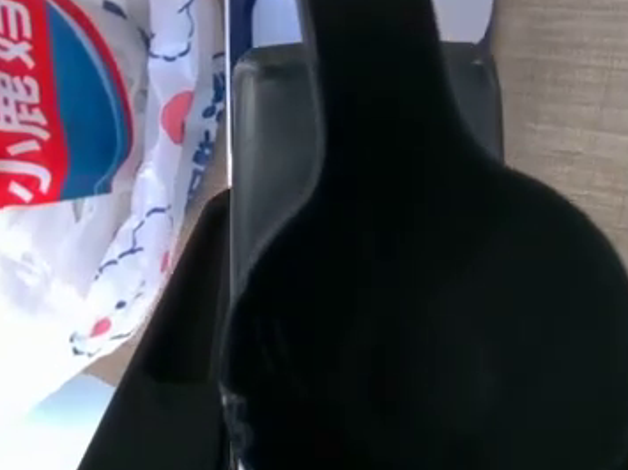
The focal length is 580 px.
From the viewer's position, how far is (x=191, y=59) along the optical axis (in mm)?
260

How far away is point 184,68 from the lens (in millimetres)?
259

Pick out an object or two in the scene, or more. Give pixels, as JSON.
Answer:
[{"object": "packet", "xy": [4, 80]}]

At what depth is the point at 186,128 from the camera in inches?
10.71

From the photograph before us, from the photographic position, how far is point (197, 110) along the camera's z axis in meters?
0.274

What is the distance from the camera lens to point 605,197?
0.653 ft

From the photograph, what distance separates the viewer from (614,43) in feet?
0.649

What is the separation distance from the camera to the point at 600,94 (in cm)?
20.0
